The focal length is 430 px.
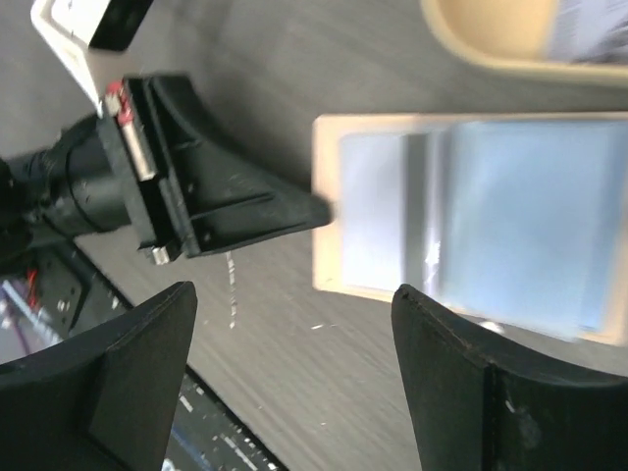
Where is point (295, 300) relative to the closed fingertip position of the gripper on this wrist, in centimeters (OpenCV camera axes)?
(-0.4, 2.3, 13.3)

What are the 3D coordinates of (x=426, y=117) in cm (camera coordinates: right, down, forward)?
(5.7, -6.0, 22.0)

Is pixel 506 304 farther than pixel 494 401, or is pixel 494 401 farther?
pixel 506 304

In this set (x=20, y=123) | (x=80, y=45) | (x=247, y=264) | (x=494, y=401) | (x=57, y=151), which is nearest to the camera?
(x=494, y=401)

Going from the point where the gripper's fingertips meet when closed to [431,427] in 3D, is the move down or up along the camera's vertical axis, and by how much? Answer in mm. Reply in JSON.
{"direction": "down", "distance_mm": 28}

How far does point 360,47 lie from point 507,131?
88 mm

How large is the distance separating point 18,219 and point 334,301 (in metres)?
0.188

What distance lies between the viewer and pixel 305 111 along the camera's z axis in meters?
0.251

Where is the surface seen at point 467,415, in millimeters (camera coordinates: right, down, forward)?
(30, 36, 84)

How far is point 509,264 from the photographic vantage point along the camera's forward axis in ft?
0.705

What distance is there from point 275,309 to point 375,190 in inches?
4.33

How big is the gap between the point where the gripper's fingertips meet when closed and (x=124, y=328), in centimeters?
6.4

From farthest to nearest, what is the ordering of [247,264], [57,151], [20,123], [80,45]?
1. [20,123]
2. [247,264]
3. [57,151]
4. [80,45]

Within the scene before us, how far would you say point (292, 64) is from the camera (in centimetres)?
24.9

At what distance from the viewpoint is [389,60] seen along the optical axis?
0.223 metres

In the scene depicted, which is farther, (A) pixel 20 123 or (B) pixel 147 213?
(A) pixel 20 123

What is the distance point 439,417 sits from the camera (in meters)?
0.100

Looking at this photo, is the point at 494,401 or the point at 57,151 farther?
the point at 57,151

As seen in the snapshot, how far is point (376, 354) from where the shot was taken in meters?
0.261

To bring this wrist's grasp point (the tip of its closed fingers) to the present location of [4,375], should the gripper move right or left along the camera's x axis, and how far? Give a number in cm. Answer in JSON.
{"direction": "left", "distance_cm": 4.1}

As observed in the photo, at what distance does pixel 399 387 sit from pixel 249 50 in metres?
0.225

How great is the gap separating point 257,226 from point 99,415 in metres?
0.168

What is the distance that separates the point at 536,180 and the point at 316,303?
0.144 meters

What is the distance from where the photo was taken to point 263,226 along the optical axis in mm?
240

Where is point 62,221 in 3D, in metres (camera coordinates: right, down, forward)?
(-0.141, -0.008, 0.231)

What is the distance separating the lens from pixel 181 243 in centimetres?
22.9

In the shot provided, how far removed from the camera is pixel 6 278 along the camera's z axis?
0.892 ft
